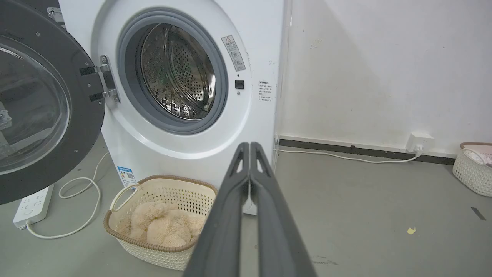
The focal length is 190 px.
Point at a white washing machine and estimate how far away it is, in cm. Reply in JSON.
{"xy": [180, 66], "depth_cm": 80.8}
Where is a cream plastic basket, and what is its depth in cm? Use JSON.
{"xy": [164, 189], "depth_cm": 67.5}
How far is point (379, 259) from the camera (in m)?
0.549
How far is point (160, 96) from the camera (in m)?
0.693
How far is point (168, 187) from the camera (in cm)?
67.1
